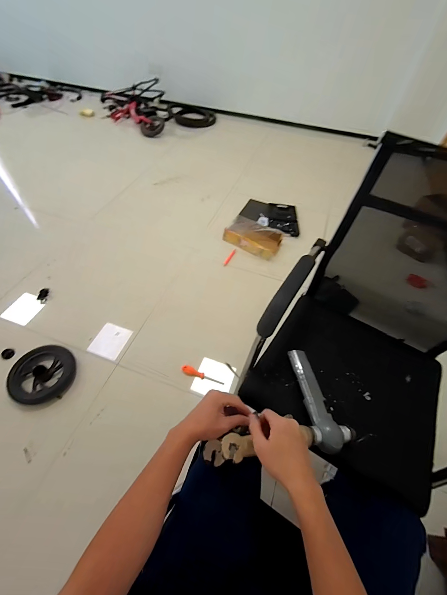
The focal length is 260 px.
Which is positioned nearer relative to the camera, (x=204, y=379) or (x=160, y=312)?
(x=204, y=379)

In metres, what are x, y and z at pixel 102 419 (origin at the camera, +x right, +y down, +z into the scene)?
(-0.493, 0.497, 1.071)

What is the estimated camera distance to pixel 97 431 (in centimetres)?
105.1

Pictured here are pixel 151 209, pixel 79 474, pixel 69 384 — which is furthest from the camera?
pixel 151 209

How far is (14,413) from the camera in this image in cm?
104.9

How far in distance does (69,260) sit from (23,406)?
823 mm

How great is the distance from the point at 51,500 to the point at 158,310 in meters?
0.82

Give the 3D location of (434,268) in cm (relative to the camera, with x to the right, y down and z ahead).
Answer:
(125.7, -17.6, 156.5)

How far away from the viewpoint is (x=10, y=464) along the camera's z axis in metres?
0.95

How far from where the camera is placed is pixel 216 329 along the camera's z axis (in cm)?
132.6

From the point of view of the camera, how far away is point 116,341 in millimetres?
1272

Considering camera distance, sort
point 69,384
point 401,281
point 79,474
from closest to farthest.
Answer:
point 79,474, point 69,384, point 401,281

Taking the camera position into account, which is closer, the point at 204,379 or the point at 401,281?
the point at 204,379

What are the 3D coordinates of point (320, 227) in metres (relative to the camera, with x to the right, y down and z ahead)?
(0.665, -0.485, 1.802)

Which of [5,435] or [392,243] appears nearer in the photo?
[5,435]

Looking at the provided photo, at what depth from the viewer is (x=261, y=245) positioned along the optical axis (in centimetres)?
164.9

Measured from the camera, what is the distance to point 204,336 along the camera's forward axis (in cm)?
130.9

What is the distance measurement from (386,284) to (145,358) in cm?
151.4

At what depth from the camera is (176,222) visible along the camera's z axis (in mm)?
1793

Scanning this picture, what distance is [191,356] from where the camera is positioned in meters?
1.27

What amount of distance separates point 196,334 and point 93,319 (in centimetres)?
57.7

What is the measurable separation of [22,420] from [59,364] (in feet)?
0.78

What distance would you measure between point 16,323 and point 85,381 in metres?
0.53
